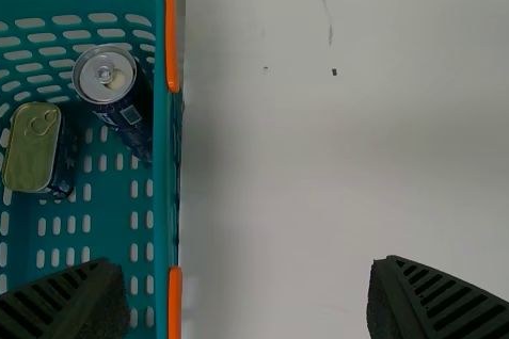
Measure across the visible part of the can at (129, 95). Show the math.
Actual span ≈ 5.1 cm
Edges: (103, 120), (146, 80)
Span in pixels = √((146 - 103)² + (120 - 80)²) = 59 px
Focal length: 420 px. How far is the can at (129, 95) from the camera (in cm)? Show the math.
Distance from the camera = focal length × actual span / span in pixels = 420 × 5.1 / 59 = 36.3 cm
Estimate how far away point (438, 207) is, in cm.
32.6
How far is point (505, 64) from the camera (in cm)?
34.5
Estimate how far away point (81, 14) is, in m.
0.36
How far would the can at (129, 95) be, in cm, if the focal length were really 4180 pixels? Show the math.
Distance from the camera = focal length × actual span / span in pixels = 4180 × 5.1 / 59 = 361.3 cm
